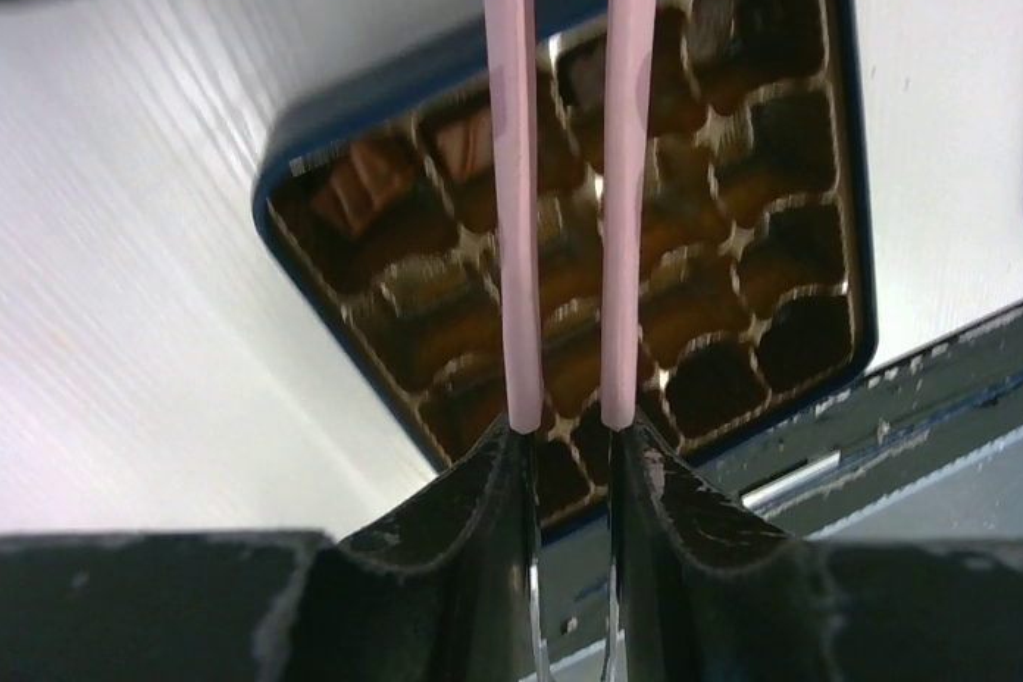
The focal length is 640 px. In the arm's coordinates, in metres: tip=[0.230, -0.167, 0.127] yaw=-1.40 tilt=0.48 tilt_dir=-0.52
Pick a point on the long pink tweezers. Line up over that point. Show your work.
Long pink tweezers: at (621, 200)
Spot straight below the gripper: (479, 235)
Gap right in the picture ≈ 0.000 m
Gap up in the picture ≈ 0.059 m
Picture right, in the arm's axes = (cos(yaw), sin(yaw)) = (cos(-1.40), sin(-1.40)) = (0.170, -0.985)
Picture up, in the arm's axes = (-sin(yaw), cos(yaw)) = (0.985, 0.170)
Move = gap right × picture right + gap up × picture up = 0.000 × (0.170, -0.985) + 0.059 × (0.985, 0.170) = (0.058, 0.010) m
New position = tip + move = (0.230, -0.167) + (0.058, 0.010) = (0.288, -0.157) m
Length of the move = √(0.058² + 0.010²) = 0.059 m
Already lined up (within 0.02 m)? 0.059 ≥ 0.02, so no
